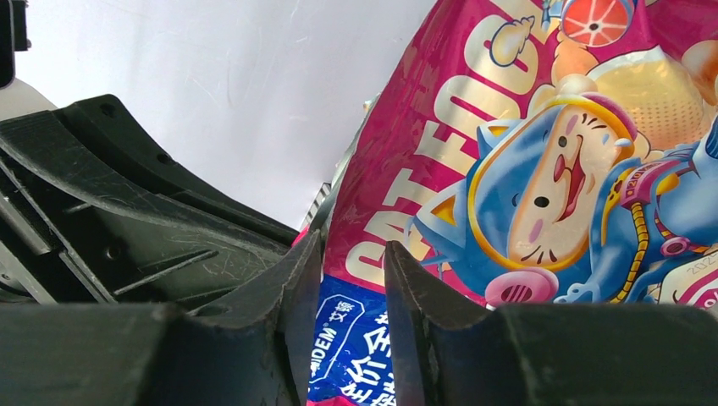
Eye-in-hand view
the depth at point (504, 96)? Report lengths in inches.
5.4 inches

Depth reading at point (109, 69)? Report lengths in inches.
16.5 inches

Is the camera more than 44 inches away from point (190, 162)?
no

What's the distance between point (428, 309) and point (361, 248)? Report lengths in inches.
3.7 inches

